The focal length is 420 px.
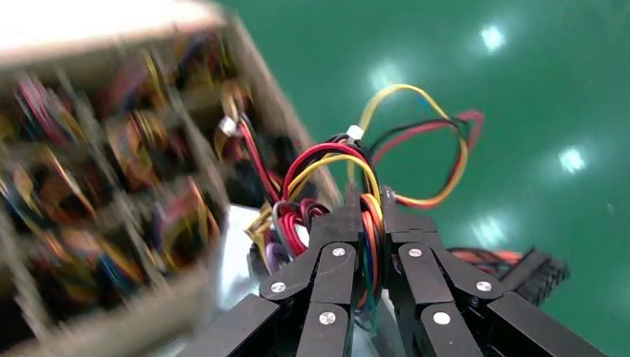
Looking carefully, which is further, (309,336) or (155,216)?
(155,216)

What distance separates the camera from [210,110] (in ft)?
1.568

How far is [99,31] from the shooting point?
44.0cm

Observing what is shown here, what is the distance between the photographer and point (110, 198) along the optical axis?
405 millimetres

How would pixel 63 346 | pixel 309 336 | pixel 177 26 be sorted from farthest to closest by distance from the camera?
pixel 177 26 → pixel 63 346 → pixel 309 336

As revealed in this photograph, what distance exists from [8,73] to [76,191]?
5.21 inches

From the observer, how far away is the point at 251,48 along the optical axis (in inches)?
18.87

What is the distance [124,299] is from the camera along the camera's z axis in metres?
0.398

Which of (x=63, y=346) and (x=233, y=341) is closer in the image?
(x=233, y=341)

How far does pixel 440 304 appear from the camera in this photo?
9.0 centimetres

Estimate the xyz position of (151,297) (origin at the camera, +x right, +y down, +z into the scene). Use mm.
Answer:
(-144, 106, 373)

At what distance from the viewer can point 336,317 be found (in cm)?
8.8

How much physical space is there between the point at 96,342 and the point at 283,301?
34.1 centimetres

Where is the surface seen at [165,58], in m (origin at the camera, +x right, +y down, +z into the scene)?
(-0.167, -0.134, 0.483)

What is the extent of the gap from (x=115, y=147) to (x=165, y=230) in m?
0.093

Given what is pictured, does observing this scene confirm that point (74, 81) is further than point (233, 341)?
Yes

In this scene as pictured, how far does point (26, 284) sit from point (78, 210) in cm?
7.3

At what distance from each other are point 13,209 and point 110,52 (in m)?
0.181

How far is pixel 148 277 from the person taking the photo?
39.2cm

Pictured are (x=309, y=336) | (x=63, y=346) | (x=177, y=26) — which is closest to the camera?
(x=309, y=336)

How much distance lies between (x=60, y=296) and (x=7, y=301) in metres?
0.066

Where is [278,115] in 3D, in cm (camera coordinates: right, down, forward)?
(-3.9, -6.8, 46.3)

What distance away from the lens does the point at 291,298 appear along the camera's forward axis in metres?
0.098
